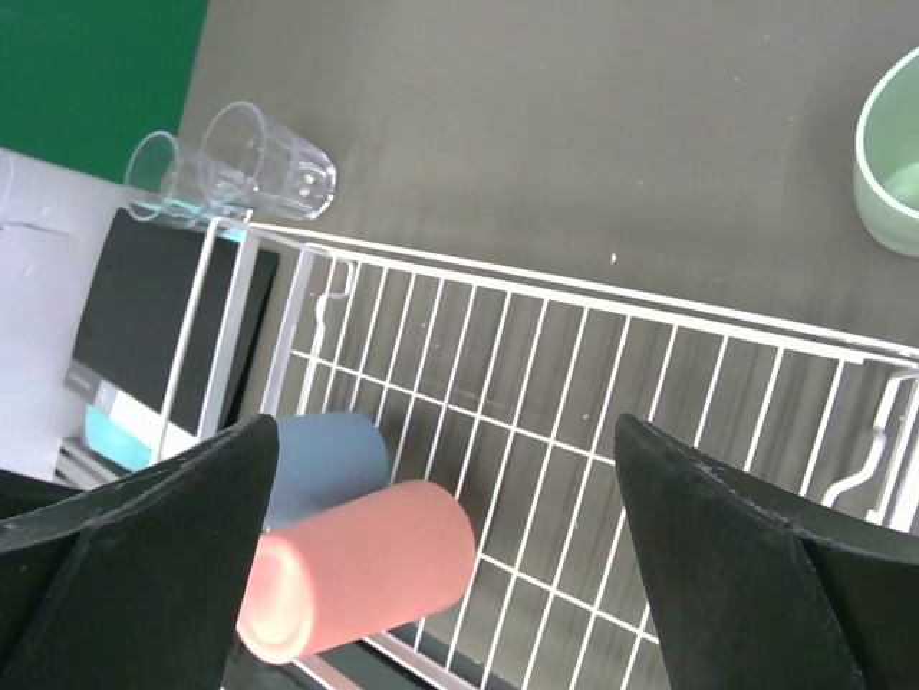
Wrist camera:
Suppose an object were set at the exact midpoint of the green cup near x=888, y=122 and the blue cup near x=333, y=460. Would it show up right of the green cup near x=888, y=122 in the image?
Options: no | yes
no
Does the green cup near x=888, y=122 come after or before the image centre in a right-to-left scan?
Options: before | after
before
